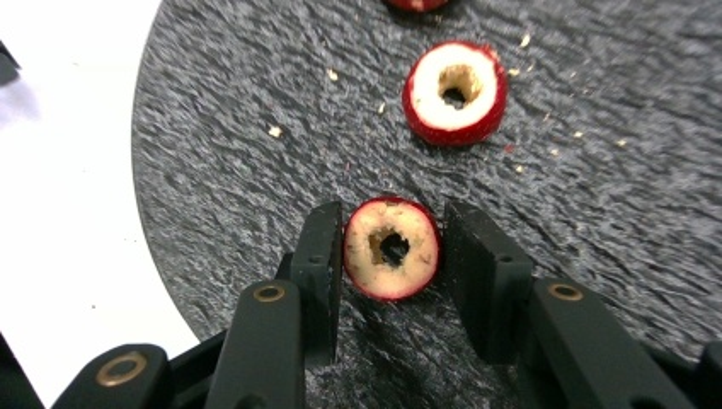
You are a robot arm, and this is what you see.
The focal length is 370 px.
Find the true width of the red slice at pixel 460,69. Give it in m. Something like 0.029 m.
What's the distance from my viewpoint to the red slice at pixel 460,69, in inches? Its depth is about 4.2 in.
